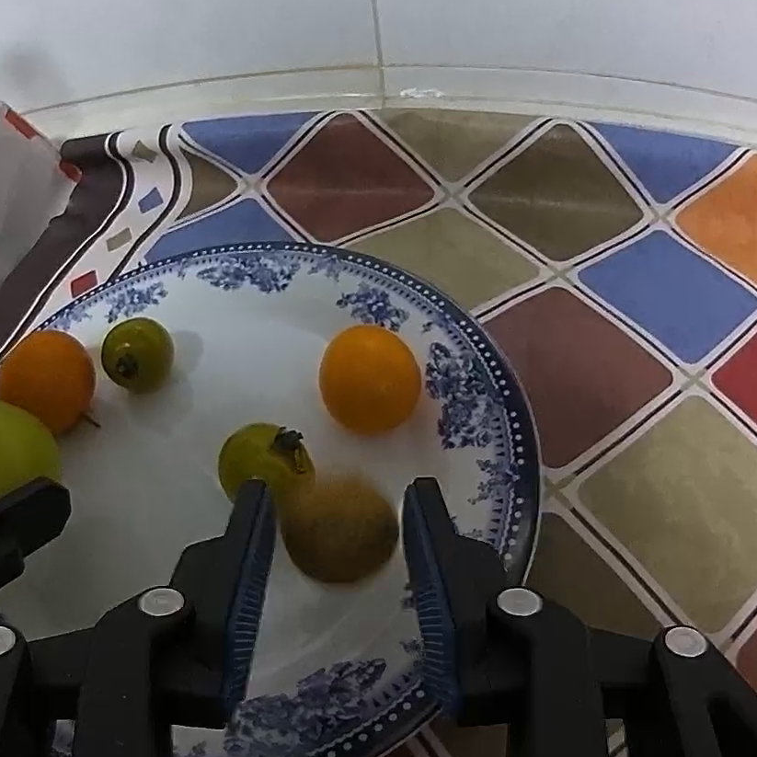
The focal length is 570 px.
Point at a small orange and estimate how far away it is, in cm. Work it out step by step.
Location: (368, 367)
Edge pixels: (338, 334), (398, 425)
Size in pixels = sqrt((398 - 338)^2 + (425 - 334)^2) = 109 px
Actual size ≈ 3.5 cm
Depth = focal length * actual size / size in pixels = 570 * 3.5 / 109 = 18.3 cm
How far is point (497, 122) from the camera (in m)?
0.26
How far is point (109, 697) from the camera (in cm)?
5.4
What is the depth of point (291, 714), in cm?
12.0
